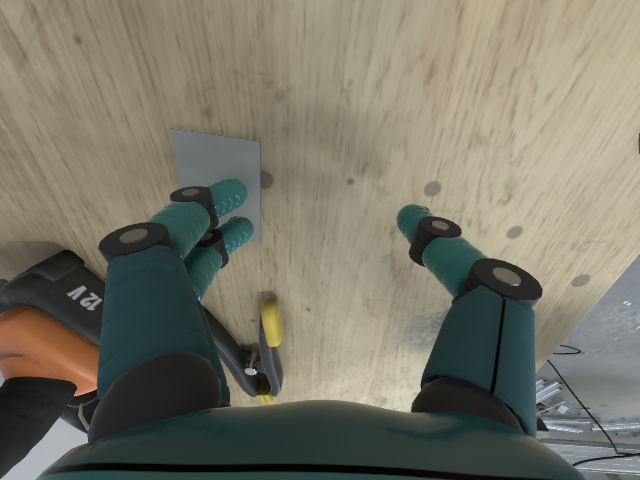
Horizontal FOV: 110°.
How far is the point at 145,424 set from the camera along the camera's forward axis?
1.25 inches

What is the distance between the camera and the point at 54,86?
143 mm

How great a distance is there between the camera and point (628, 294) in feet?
4.32

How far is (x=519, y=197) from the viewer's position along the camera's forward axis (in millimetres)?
164

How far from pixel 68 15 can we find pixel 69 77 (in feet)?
0.10

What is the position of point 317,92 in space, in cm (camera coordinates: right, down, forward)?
(-0.2, -9.0, 13.8)

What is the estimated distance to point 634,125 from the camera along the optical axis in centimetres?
13.9

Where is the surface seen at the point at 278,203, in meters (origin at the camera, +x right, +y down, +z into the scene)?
(-0.032, -0.028, 0.175)

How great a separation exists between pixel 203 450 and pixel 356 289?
19.4cm

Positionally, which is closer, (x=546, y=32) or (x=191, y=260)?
(x=191, y=260)

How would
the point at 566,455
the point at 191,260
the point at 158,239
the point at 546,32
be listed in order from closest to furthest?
the point at 158,239 < the point at 191,260 < the point at 546,32 < the point at 566,455

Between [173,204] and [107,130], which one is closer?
[173,204]

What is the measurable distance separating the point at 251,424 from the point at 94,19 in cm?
21.0

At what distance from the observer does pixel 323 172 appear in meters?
0.16

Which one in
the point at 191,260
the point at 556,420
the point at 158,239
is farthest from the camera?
the point at 556,420

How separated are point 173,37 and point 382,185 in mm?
153

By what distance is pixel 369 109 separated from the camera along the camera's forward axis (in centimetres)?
14.1

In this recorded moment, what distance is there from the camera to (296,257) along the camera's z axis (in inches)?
7.85

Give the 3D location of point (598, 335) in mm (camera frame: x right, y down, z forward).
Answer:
(1830, 628, 1493)

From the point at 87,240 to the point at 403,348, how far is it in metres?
0.33

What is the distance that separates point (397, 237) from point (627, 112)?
0.492 ft

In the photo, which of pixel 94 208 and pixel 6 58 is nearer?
pixel 6 58

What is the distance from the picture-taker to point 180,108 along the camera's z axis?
0.15 m
